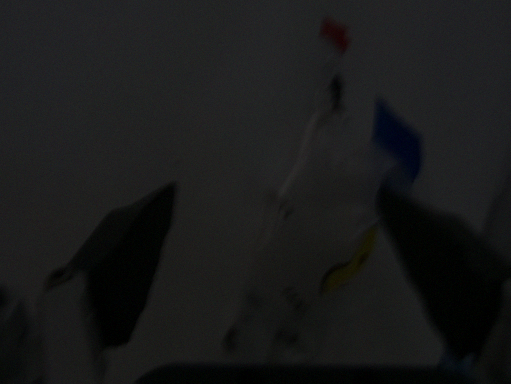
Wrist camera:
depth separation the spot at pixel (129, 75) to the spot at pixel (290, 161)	7.8 cm.
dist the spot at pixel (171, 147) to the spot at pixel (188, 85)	8.3 cm.
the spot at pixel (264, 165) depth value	48.2 cm.
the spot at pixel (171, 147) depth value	43.6 cm.
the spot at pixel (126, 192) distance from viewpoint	42.9 cm.
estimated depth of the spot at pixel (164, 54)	41.0 cm.
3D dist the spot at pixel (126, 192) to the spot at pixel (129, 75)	14.1 cm.
